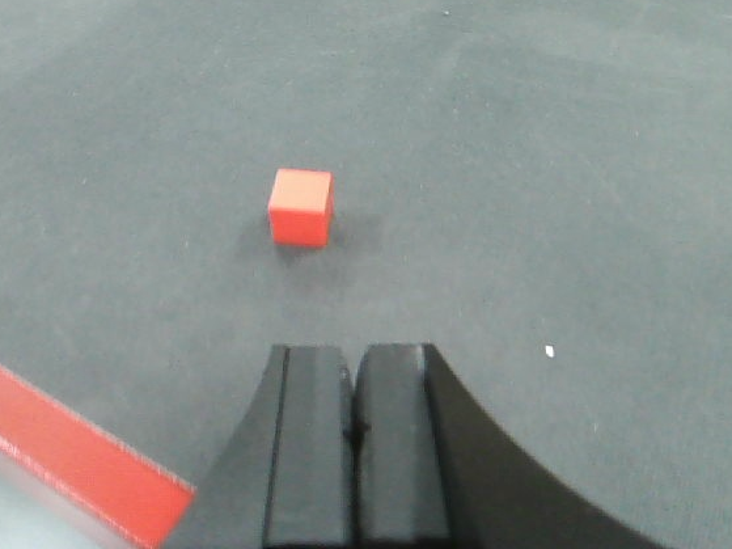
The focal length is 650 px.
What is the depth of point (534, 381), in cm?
35.7
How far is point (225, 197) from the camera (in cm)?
45.3
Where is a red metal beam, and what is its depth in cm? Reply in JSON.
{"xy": [104, 486], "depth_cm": 31.7}
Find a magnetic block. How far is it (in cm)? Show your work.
Position in the image: (301, 194)
Edge pixels: (298, 246), (303, 171)
Span in the image = sqrt((303 - 298)^2 + (246 - 171)^2) = 75 px
Physical span: about 4.9 cm
Distance = focal length * physical span / span in the image = 650 * 4.9 / 75 = 42.5 cm
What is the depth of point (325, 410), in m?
0.098
